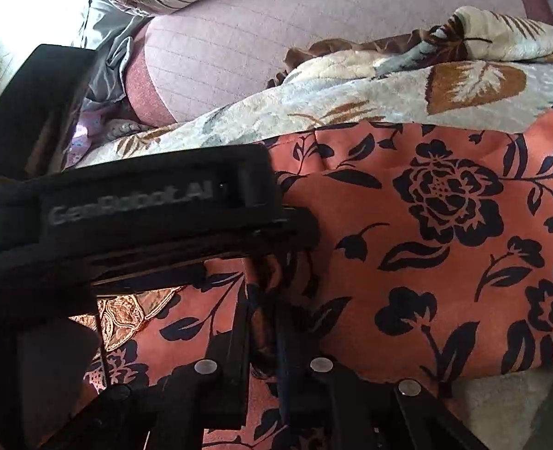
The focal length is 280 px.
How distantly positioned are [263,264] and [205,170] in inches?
2.53

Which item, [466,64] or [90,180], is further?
[466,64]

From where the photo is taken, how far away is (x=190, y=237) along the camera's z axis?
0.061m

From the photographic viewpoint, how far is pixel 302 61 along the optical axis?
33.4 centimetres

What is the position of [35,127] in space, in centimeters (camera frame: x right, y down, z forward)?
(-7.2, -3.1, 5.9)

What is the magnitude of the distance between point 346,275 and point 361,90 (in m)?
0.235

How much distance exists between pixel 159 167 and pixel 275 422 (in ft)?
0.406

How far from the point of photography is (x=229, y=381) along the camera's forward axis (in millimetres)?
72

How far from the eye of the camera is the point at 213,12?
0.333 m

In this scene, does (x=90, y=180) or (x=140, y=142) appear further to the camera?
(x=140, y=142)

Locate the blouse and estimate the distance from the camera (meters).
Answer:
[460,244], 0.118 meters

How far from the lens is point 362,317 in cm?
10.7

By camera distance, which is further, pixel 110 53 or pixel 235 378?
pixel 110 53

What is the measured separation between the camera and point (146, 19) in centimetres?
43.1

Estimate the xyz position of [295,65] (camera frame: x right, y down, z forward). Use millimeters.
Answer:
(29, -219, 344)

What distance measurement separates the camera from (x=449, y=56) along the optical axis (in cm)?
24.2

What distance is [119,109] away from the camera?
1.575 feet

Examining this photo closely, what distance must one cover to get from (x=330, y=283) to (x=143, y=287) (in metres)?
0.109
